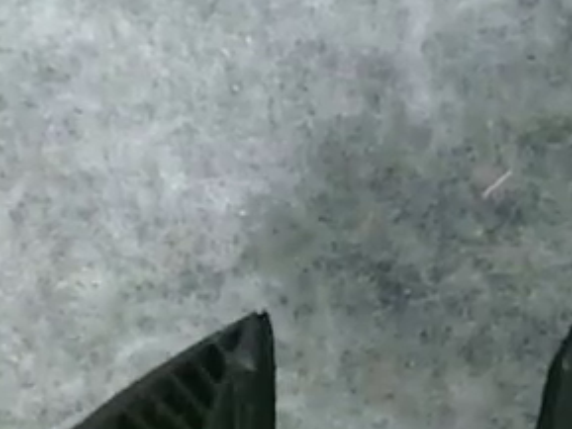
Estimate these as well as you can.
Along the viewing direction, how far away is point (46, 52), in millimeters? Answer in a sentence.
Measured from the camera, point (46, 52) is 145 mm away.
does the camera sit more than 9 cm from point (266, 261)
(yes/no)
yes
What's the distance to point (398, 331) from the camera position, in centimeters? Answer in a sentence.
In this image, the depth of point (398, 331) is roughly 13.8 cm.
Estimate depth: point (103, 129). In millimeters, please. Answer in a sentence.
Seen from the camera, point (103, 129) lies at a depth of 144 mm.
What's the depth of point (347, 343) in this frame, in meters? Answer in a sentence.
From the viewpoint of this photo, point (347, 343) is 0.139 m away.
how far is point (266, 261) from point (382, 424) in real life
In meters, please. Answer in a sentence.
The distance from point (382, 424) to point (266, 261) is 0.031 m.
